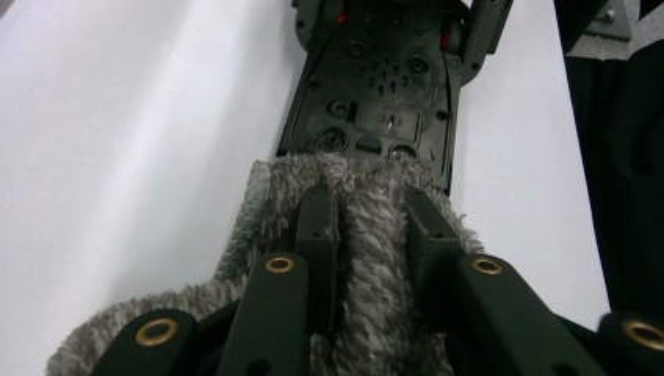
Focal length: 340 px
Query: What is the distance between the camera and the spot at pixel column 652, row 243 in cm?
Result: about 21.7 centimetres
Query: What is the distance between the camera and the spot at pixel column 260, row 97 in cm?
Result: about 17.3 centimetres
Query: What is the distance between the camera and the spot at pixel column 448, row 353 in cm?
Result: about 7.4 centimetres
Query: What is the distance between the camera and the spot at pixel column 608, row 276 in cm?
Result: about 23.9 centimetres
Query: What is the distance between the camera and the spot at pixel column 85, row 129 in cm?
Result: about 15.9 centimetres
